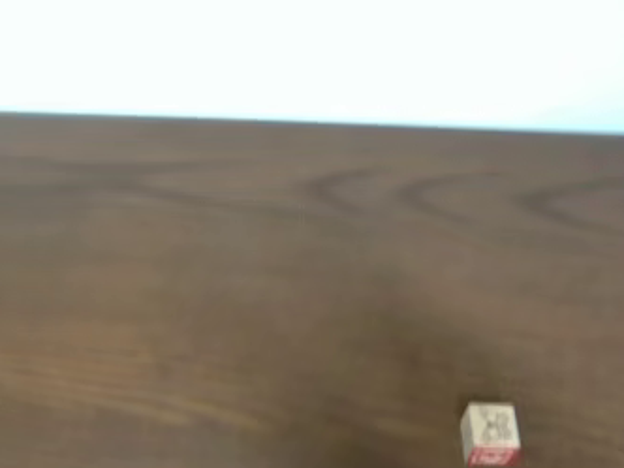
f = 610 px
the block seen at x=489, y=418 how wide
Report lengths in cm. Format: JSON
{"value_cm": 3.5}
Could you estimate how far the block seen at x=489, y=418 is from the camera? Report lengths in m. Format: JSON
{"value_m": 0.404}
